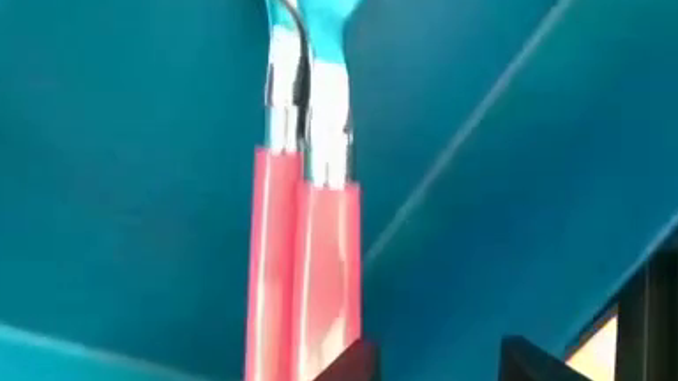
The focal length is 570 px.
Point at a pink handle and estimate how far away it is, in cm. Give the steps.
Position in the image: (327, 260)
Edges: (293, 289), (359, 289)
Size in the image = 359 - 293 = 66 px
Physical size ≈ 1.4 cm
Depth = focal length · physical size / size in the image = 570 · 1.4 / 66 = 12.1 cm
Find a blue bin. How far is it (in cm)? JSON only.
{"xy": [574, 76], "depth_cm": 14.9}
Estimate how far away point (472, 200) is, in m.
0.16
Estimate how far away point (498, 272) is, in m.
0.14
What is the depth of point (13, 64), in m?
0.12
